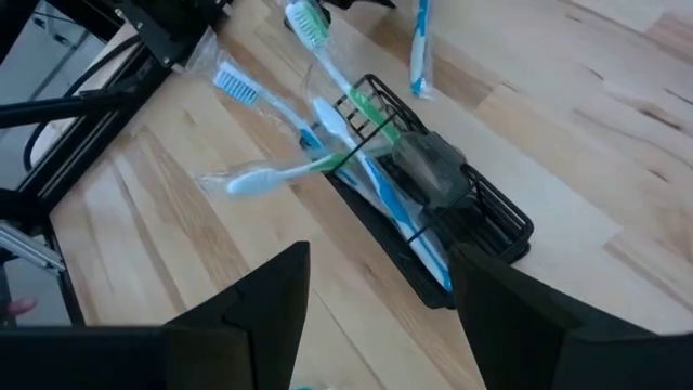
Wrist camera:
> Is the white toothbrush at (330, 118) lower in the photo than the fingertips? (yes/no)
no
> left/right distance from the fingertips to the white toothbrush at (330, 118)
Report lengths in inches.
0.9 inches left
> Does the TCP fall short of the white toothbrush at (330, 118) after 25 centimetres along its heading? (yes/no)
no
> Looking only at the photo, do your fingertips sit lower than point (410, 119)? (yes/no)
yes
